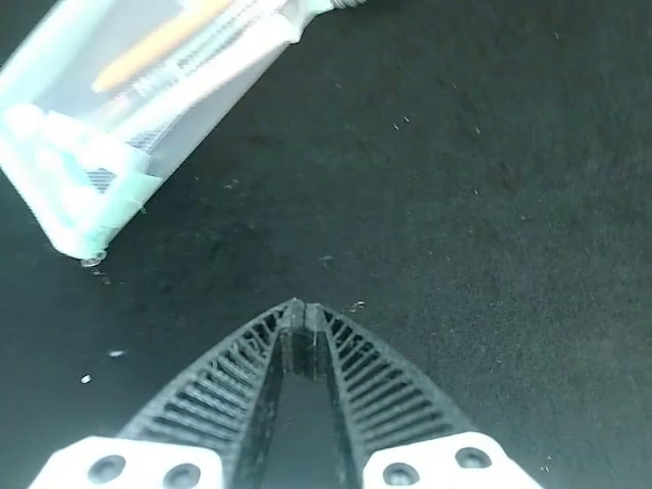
(1) The point at (472, 226) — depth, in mm?
Solution: Looks like 223 millimetres.
(2) The point at (394, 294) — depth, in mm?
Solution: Looks like 227 millimetres.
(3) The point at (467, 226) — depth, in mm?
Solution: Looks like 224 millimetres.
(4) The point at (476, 52) — depth, in mm?
Solution: Looks like 240 millimetres.
(5) The point at (208, 464) — depth, in mm?
Solution: Looks like 74 millimetres.
(6) The point at (216, 470) — depth, in mm?
Solution: Looks like 74 millimetres.
(7) Camera-to-point at (220, 403) range, in mm?
Solution: It's about 93 millimetres away.
